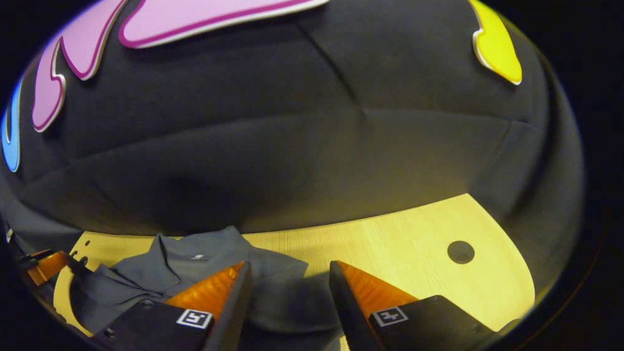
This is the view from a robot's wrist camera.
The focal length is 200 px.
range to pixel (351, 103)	0.15 m
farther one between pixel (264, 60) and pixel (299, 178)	pixel (299, 178)
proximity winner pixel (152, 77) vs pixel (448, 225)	pixel (152, 77)
